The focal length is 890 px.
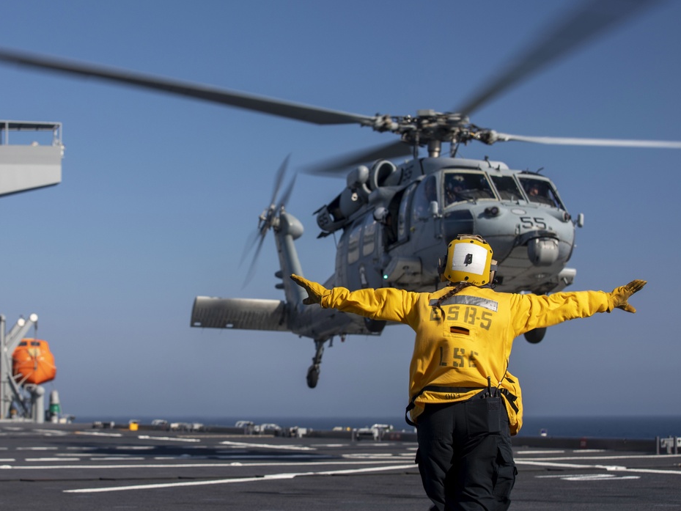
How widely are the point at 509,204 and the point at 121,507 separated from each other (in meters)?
9.39

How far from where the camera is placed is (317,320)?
21.8 meters

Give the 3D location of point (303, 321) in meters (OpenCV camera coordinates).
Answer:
(-0.94, 1.69, 22.94)

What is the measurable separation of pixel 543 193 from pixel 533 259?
2331mm

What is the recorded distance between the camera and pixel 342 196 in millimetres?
19636

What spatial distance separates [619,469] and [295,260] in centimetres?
1331

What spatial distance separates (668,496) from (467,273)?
604 cm

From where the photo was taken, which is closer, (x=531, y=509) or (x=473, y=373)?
(x=473, y=373)

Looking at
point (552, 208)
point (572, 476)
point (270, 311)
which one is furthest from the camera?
point (270, 311)

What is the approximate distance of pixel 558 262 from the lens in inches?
622

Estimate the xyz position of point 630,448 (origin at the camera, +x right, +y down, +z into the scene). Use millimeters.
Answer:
(7003, 4650, 21540)

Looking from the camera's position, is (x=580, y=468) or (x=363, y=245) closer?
(x=580, y=468)

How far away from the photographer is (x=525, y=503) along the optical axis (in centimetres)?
930

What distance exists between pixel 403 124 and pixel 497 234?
3986 mm

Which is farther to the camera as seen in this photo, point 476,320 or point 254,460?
point 254,460

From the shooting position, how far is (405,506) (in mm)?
9152

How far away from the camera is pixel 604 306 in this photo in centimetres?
518

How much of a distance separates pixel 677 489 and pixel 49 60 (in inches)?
437

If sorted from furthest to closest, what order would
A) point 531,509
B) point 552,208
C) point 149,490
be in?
point 552,208, point 149,490, point 531,509

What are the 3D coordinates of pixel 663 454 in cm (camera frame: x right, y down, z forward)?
(720, 443, 1993)

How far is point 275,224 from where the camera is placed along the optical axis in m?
26.3

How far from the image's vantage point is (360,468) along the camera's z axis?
14.8 m

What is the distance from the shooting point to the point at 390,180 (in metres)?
18.6
